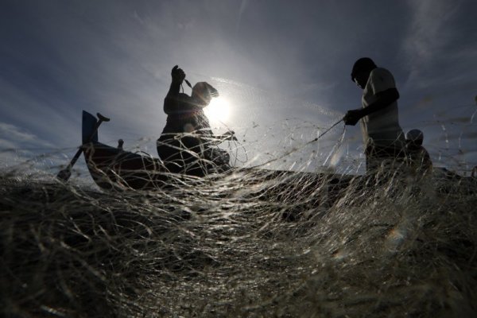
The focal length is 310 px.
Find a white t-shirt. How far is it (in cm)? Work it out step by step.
Position in the image: (383, 117)
Endpoints: (376, 67), (385, 145)
Apparent size = √((385 - 376)² + (145 - 67)²) = 79 px
True size ≈ 75.5 cm
Distance = focal length × true size / apparent size = 310 × 75.5 / 79 = 296.3 cm
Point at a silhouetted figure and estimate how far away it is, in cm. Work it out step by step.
Position in the image: (377, 114)
Endpoints: (368, 57), (385, 160)
Apparent size = √((385 - 368)² + (160 - 57)²) = 104 px
True size ≈ 99.0 cm
Distance = focal length × true size / apparent size = 310 × 99.0 / 104 = 295.1 cm
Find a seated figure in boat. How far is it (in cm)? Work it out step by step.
Position in the image: (190, 130)
Endpoints: (176, 65), (198, 176)
Apparent size = √((198 - 176)² + (176 - 65)²) = 113 px
True size ≈ 131.7 cm
Distance = focal length × true size / apparent size = 310 × 131.7 / 113 = 361.3 cm
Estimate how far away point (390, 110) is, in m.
3.025
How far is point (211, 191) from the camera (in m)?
2.069
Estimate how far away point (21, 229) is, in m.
1.413
